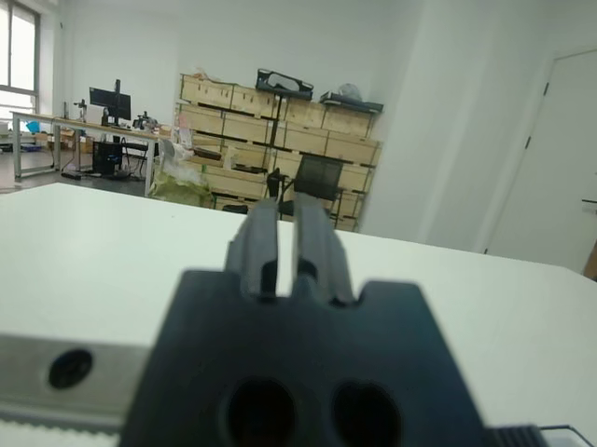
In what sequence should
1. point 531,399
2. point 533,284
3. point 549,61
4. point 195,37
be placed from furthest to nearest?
point 195,37
point 549,61
point 533,284
point 531,399

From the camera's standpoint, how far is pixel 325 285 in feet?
0.230

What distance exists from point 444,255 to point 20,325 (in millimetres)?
743

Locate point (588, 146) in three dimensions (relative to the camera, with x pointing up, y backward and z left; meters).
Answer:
(0.514, -1.711, -1.981)

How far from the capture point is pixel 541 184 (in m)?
2.024

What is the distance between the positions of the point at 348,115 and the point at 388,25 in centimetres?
96.9

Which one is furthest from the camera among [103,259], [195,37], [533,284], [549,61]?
[195,37]

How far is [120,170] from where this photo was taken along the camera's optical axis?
13.081 feet

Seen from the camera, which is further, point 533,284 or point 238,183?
point 238,183

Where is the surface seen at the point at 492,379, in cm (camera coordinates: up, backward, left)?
(-15.7, -27.4, -21.1)

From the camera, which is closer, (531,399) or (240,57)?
(531,399)

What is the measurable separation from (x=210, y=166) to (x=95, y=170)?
1991 millimetres

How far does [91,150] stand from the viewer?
4014 mm

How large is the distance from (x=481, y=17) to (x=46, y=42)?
5423 mm

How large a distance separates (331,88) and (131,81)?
117.86 inches

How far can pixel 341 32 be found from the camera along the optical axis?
279.0cm

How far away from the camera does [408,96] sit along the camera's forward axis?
2.369 metres

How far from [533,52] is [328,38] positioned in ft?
5.800

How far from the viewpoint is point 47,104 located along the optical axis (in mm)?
4064

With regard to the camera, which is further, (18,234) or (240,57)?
(240,57)

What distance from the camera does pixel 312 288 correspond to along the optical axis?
0.066m

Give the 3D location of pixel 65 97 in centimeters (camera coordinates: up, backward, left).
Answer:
(192.9, -406.9, 329.1)

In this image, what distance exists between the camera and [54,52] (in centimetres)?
383.7
